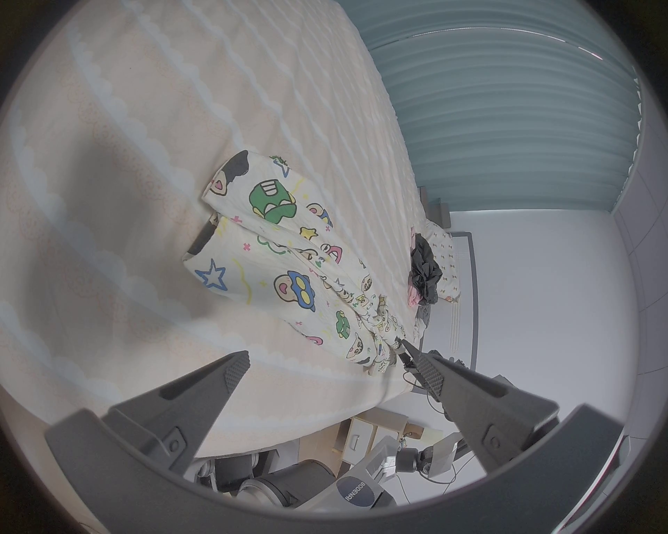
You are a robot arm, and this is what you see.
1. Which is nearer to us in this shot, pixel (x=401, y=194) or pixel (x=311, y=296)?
pixel (x=311, y=296)
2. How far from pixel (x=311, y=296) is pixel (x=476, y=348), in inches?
60.7
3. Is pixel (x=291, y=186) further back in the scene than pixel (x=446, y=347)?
no
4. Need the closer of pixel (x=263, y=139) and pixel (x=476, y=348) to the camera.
pixel (x=263, y=139)
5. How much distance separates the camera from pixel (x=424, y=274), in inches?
33.8
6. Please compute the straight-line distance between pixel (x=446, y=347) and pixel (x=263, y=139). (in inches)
62.3
